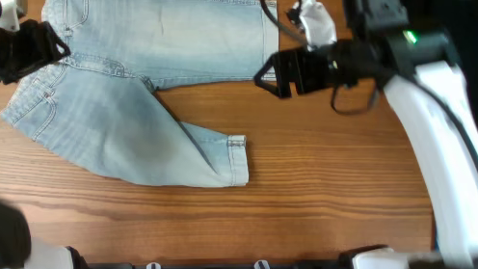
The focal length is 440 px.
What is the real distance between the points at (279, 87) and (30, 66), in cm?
37.3
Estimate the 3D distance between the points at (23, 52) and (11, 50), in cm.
2.6
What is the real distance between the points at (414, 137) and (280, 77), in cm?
20.4
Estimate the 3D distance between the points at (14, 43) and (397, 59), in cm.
50.9
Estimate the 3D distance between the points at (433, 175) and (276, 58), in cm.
25.6
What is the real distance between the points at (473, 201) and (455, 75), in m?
0.126
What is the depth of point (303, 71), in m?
0.604
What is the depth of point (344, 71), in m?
0.582
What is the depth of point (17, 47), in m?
0.645
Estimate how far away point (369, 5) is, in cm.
51.4
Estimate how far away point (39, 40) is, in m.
0.661
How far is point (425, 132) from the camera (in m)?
0.440
